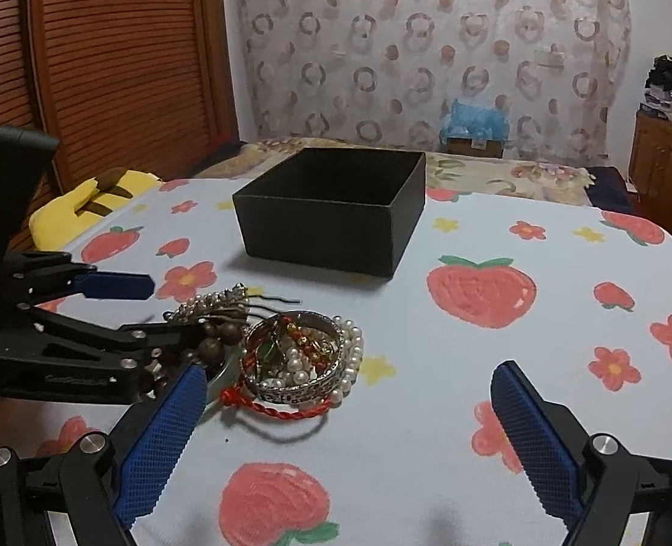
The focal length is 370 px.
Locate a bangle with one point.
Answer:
(300,378)

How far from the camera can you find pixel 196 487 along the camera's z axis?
0.146 meters

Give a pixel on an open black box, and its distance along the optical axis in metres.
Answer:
(333,214), 0.254 metres

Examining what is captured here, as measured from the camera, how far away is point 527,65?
63.19 inches

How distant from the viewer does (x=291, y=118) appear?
7.314ft

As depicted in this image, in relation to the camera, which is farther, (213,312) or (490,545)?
(213,312)

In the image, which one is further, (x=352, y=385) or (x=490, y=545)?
(x=352, y=385)

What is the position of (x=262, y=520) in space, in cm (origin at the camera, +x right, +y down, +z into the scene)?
(-3.2, 10.7, 13.3)

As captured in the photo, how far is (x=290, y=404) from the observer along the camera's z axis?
180 mm

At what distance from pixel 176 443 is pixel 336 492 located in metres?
0.086

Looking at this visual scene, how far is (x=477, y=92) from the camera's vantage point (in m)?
1.809

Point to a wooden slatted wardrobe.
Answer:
(49, 69)

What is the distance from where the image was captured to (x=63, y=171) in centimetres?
75.7

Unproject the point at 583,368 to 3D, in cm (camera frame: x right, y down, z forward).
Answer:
(14.2, 5.7, 17.6)

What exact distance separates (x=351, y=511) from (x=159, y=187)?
51.7cm

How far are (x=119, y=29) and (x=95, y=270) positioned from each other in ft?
3.454

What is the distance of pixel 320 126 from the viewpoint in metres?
2.207

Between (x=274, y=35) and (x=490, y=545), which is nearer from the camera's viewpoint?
(x=490, y=545)

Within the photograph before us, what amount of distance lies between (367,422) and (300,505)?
54 mm

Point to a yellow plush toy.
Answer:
(91, 208)

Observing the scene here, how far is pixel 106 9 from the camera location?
2.364 ft
